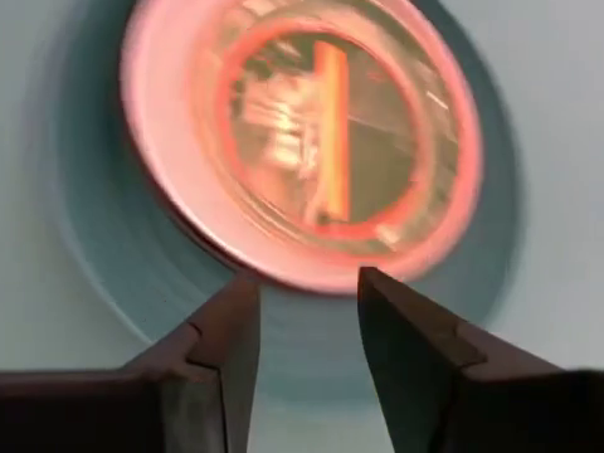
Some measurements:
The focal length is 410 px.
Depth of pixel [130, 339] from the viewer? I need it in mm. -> 174
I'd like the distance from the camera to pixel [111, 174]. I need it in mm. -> 170
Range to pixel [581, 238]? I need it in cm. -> 30.3
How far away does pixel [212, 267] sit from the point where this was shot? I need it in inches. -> 6.3
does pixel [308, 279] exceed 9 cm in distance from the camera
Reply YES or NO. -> YES
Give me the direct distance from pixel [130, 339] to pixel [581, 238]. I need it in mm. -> 301
